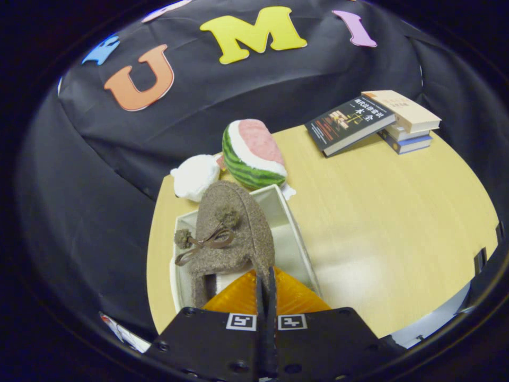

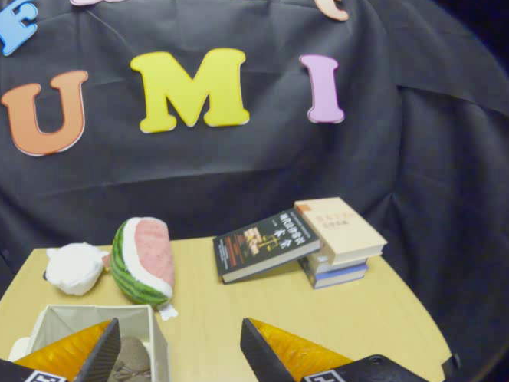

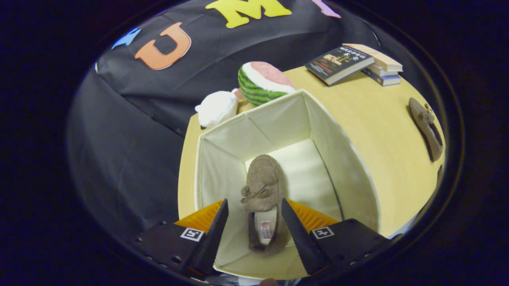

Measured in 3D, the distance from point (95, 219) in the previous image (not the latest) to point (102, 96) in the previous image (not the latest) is 19.8 in.
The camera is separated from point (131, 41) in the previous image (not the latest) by 23.4 in.
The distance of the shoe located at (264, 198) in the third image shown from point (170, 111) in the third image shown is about 32.8 in.
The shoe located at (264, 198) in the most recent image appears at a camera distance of 8.9 in.
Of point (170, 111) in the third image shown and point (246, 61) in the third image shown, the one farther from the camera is point (170, 111) in the third image shown.
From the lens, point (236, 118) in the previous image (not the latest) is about 31.4 in away.
